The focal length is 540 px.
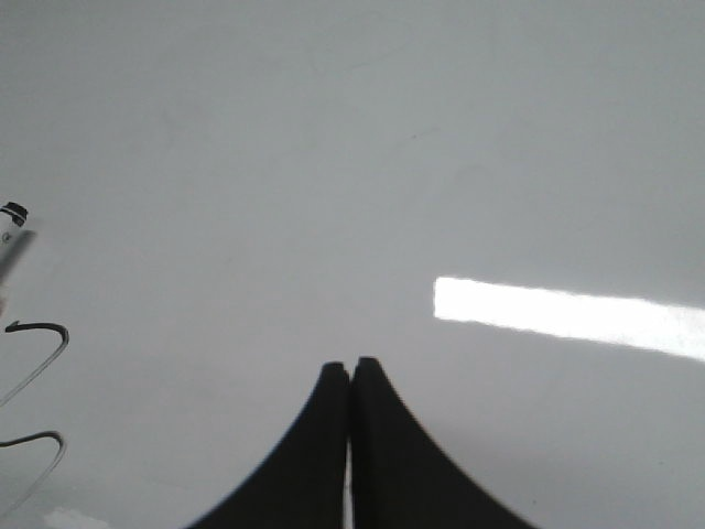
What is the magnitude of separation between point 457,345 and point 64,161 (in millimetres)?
318

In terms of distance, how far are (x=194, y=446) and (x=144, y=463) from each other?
0.088 feet

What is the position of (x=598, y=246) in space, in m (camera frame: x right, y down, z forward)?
(0.124, -0.003, 0.279)

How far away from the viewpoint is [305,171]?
343 millimetres

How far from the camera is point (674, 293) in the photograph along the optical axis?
10.23 inches

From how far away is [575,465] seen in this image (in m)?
0.234

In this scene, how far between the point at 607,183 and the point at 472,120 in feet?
0.286

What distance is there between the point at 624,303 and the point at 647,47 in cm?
17.0

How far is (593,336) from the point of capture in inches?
10.17

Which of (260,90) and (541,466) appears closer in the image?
(541,466)

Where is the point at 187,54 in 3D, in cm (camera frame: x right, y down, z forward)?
(-13.2, -15.5, 42.5)

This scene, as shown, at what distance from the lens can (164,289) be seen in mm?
324

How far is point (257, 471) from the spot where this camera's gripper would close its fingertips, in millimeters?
45

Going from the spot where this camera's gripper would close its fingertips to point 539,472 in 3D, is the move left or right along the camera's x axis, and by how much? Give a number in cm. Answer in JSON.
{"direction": "right", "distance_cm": 7.8}

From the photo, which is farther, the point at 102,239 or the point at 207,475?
the point at 102,239

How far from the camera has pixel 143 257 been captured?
1.116 feet

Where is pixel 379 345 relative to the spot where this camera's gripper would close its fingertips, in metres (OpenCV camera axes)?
(0.011, 0.016, 0.161)

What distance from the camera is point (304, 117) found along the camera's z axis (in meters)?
0.365

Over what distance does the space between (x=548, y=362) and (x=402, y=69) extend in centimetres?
21.4

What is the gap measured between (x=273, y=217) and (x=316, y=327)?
8.0 centimetres

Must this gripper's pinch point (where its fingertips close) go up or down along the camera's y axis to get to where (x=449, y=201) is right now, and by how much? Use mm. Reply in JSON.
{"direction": "up", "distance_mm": 62}

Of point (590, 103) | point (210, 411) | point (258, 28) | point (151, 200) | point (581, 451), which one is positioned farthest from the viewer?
point (258, 28)

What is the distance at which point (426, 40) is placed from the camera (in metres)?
0.371

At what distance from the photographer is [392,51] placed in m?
0.375

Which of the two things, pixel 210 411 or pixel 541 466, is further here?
pixel 210 411

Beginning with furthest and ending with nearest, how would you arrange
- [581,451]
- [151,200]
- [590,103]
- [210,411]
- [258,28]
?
1. [258,28]
2. [151,200]
3. [590,103]
4. [210,411]
5. [581,451]

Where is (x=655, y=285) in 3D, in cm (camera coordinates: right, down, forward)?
(14.5, 1.6, 26.3)
